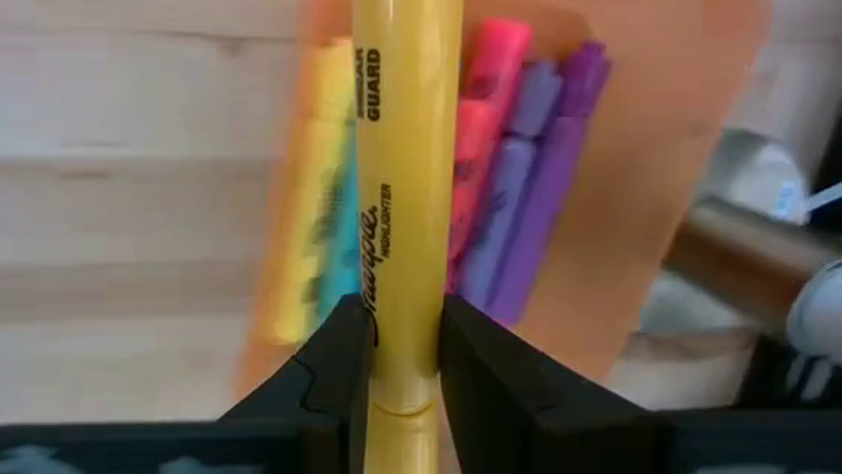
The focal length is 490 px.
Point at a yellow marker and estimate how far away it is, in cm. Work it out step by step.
Pixel: (326, 129)
Endpoints: (289, 342), (340, 38)
Apparent size = √((340 - 289)² + (342 - 38)²) = 308 px
Actual size ≈ 12.3 cm
Depth = focal length · actual size / apparent size = 490 · 12.3 / 308 = 19.6 cm
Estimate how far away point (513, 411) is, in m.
0.066
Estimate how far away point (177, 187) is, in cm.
19.5
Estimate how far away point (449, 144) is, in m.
0.086
